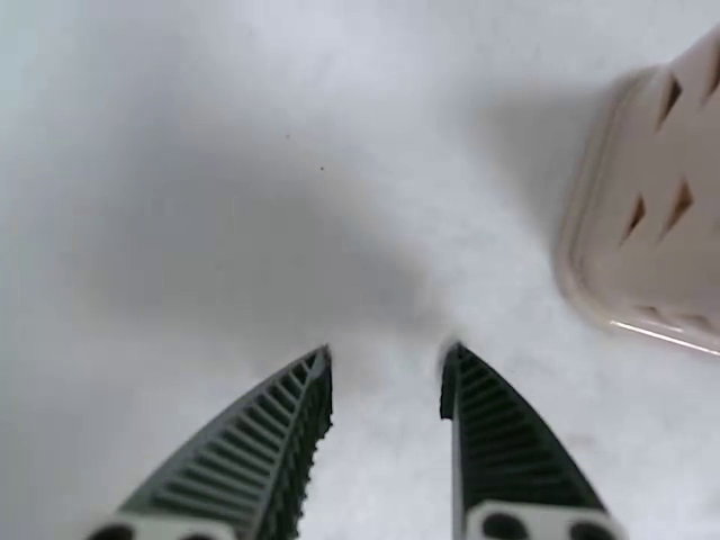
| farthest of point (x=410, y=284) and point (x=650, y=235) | point (x=410, y=284) |
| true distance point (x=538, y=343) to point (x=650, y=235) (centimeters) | 6 |
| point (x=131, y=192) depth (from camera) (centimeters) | 15 |
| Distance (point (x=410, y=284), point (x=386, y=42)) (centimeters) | 7 |
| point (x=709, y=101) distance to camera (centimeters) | 9 |
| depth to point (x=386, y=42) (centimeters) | 14 |
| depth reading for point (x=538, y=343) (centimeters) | 15 |
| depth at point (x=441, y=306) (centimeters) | 15 |
